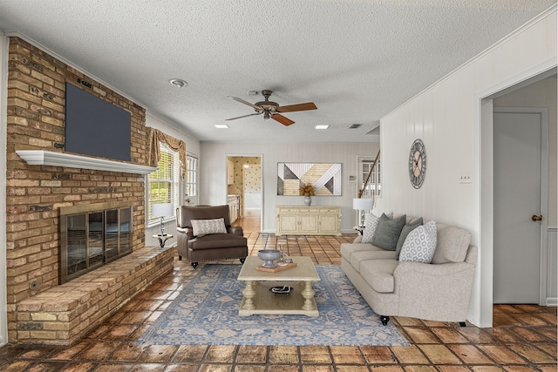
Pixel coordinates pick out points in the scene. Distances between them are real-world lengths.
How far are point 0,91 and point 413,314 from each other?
3807mm

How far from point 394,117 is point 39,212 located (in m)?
4.59

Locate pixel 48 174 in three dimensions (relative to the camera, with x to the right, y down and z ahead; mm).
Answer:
(-2010, -99, 2803)

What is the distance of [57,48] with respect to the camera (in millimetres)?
2773

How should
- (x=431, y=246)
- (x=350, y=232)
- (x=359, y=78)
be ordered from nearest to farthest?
(x=431, y=246) < (x=359, y=78) < (x=350, y=232)

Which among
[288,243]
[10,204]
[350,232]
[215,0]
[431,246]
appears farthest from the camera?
[350,232]

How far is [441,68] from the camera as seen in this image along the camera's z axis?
320 cm

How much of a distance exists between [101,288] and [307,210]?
5551 mm

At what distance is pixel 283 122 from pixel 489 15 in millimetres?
2477

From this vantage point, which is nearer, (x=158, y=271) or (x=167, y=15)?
(x=167, y=15)

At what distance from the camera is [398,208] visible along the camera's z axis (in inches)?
187

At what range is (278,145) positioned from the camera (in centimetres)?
846

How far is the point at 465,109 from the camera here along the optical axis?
3.12m

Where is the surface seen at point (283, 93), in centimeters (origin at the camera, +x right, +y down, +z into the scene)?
(6, -117, 406)

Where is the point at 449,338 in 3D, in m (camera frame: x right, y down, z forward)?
(1.40, 1.25, 2.64)

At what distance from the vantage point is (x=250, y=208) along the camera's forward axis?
14273 millimetres

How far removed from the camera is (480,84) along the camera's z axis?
2887 millimetres

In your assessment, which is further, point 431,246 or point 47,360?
point 431,246

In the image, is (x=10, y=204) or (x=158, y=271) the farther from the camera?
(x=158, y=271)

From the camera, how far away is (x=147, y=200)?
5215 mm

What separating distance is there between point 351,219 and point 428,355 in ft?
20.2

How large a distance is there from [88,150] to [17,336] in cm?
176

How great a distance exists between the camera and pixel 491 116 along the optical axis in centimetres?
292
